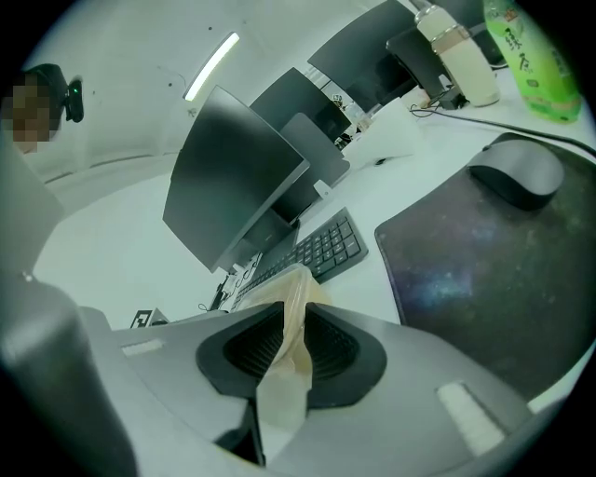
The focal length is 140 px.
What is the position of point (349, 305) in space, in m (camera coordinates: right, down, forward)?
(0.055, 0.072, 0.134)

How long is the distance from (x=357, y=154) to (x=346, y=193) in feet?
0.386

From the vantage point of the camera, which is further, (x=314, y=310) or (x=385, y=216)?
(x=385, y=216)

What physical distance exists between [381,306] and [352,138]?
108.7 centimetres

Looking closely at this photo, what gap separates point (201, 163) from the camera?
303 mm

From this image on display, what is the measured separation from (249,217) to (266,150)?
6.58 inches

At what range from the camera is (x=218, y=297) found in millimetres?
600

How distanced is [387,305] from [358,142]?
34.5cm

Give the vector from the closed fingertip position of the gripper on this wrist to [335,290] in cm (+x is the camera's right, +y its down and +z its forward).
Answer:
(5.4, 1.3, 5.6)

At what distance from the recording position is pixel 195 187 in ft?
1.115

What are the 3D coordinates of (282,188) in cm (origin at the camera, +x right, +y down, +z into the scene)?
(-3.2, -10.5, 30.1)

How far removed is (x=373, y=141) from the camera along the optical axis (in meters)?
0.251

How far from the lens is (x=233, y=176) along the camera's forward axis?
30.6cm

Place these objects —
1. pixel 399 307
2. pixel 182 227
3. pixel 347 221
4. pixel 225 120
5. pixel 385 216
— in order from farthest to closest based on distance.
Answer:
pixel 182 227 → pixel 225 120 → pixel 347 221 → pixel 385 216 → pixel 399 307

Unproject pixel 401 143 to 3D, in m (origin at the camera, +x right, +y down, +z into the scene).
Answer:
(0.205, -0.180, 0.208)

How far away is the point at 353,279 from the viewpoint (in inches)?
5.99

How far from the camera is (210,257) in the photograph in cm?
45.6

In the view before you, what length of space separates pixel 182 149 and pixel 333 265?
0.476 metres

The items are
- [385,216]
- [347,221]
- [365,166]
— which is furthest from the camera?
[365,166]

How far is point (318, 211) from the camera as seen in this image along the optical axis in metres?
0.403

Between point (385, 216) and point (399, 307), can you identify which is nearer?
point (399, 307)

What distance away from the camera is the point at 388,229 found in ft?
0.500

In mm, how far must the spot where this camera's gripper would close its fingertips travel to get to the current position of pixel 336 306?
69

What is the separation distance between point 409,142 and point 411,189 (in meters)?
0.132

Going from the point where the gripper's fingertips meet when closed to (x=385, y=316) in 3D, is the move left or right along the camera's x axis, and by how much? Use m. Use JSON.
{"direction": "right", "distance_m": 0.081}

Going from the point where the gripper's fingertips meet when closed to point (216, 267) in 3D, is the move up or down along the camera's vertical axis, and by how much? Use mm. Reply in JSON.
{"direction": "down", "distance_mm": 66}
